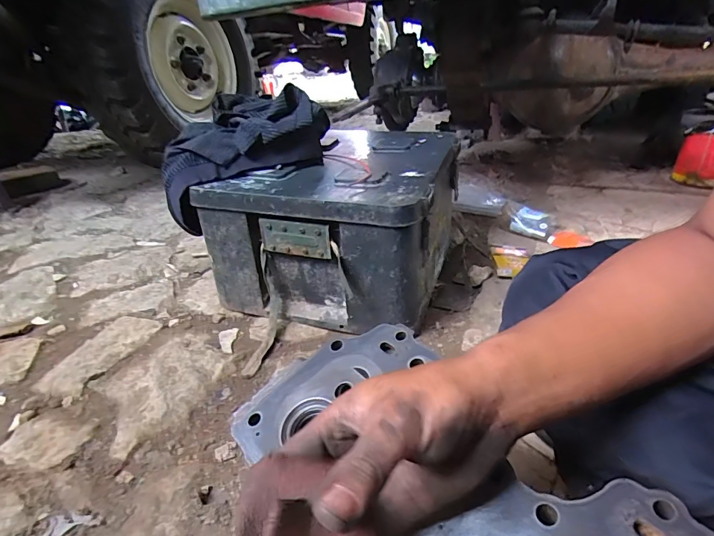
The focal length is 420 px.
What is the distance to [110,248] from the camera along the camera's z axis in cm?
101.1

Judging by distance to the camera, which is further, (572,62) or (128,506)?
(572,62)

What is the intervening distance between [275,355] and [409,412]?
461 millimetres

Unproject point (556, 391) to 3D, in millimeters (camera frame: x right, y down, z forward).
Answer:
(117, 73, 247)

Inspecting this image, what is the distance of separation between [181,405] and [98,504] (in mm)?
134

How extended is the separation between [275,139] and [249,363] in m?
0.343

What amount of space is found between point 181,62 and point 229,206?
1111 mm

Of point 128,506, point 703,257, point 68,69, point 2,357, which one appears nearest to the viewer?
point 703,257

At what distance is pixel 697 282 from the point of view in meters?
0.294

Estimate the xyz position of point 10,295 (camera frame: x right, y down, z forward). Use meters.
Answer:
(-0.670, 0.053, 0.809)

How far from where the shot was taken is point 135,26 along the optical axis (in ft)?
3.923

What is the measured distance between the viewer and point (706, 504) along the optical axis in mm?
273

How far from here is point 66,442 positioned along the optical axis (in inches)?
19.45

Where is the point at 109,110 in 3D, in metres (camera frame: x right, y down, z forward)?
(-0.725, -0.459, 1.225)

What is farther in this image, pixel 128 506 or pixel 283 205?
pixel 283 205

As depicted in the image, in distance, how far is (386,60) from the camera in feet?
3.588

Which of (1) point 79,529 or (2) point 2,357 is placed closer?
(1) point 79,529

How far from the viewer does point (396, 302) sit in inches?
23.78

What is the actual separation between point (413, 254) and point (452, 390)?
14.84 inches

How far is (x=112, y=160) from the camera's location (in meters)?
1.888

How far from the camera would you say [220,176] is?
64.3cm

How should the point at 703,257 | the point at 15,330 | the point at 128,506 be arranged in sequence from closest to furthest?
the point at 703,257
the point at 128,506
the point at 15,330

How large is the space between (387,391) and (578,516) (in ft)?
0.466
